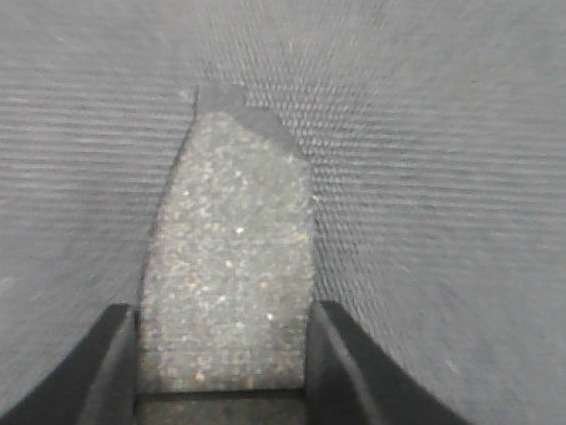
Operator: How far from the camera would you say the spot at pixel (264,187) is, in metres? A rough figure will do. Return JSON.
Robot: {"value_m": 0.14}
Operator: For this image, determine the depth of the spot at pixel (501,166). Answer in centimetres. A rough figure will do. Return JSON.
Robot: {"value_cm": 18}
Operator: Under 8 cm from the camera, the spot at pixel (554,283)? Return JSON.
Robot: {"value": false}
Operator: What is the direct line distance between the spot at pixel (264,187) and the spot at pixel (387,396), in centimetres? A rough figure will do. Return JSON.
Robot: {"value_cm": 6}
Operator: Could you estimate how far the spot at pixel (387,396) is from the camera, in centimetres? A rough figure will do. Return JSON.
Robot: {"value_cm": 9}
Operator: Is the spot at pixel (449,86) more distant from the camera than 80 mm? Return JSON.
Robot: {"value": true}
